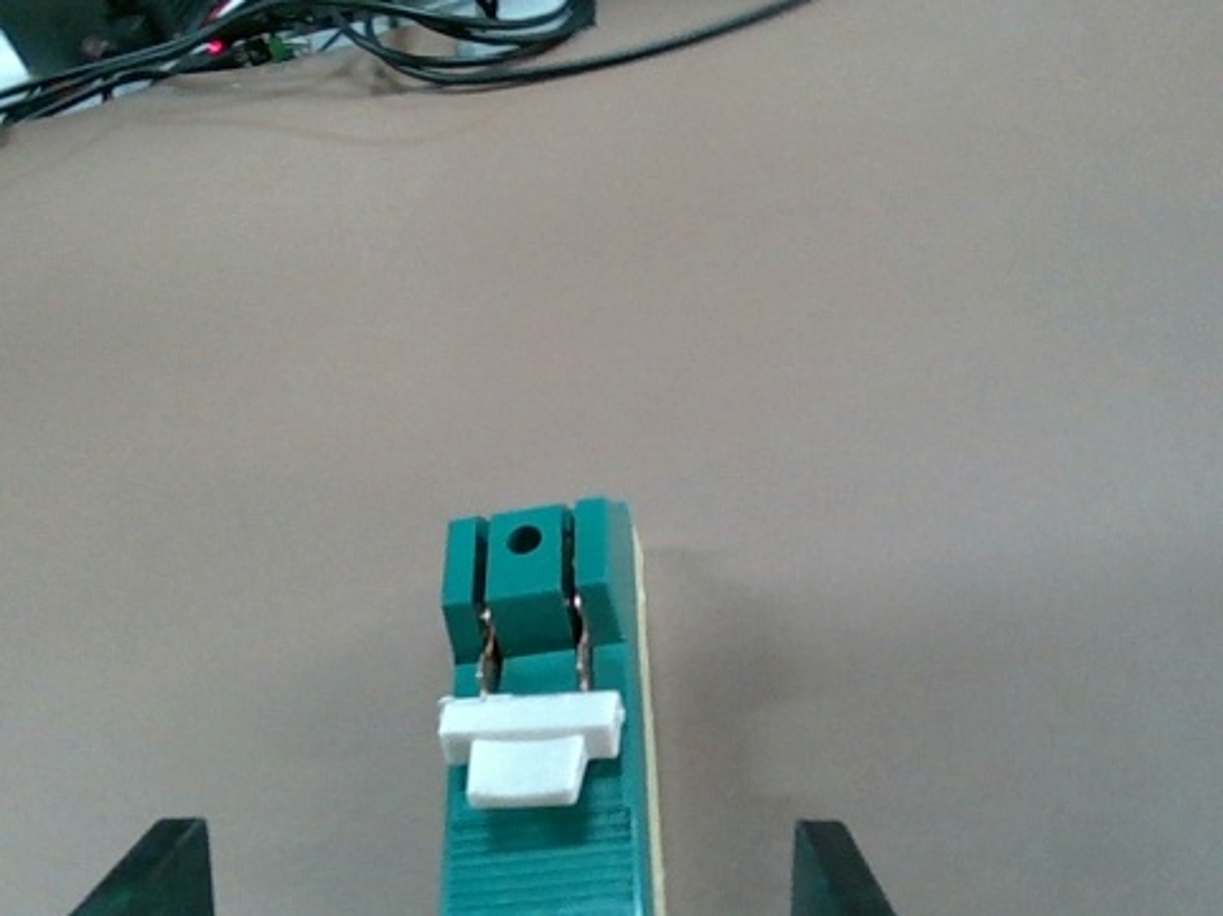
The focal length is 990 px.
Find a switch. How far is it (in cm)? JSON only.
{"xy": [545, 759], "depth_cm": 20.4}
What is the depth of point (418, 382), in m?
0.362
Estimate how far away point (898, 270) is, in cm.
34.4
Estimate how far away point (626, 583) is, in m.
0.244
